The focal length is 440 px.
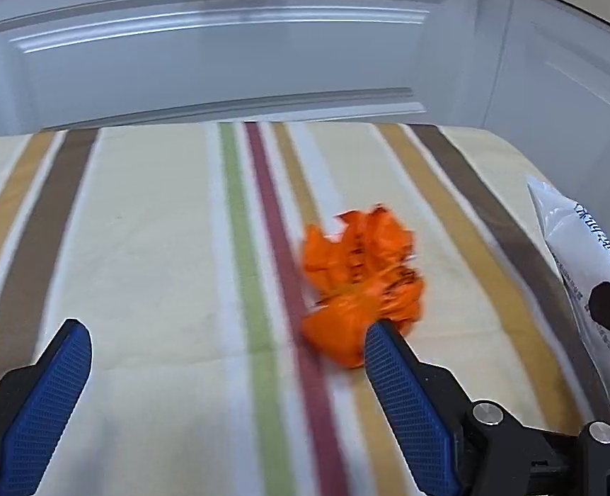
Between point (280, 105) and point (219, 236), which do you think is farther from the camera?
point (280, 105)

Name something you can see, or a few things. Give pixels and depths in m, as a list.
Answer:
- orange wrapper [359,285]: 0.174 m

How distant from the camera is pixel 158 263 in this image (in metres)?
0.21

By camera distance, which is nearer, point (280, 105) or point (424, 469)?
point (424, 469)

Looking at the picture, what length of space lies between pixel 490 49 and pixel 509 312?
1.955 ft

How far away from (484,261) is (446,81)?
1.869 feet

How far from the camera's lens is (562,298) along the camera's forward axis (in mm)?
224

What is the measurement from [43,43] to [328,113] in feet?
1.39

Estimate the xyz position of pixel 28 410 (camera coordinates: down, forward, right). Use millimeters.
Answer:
(34, 70, -53)

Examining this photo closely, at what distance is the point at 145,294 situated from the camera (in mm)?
200

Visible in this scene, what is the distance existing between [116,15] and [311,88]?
295 mm

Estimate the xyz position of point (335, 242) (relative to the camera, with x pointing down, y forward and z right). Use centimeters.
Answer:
(-0.2, 20.7, 1.5)

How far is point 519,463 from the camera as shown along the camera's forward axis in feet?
0.22

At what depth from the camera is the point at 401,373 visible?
9.7 cm

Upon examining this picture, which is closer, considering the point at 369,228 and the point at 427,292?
the point at 369,228

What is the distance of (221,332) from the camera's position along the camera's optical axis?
0.19 meters

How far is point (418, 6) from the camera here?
1.914 ft

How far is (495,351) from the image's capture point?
195 millimetres
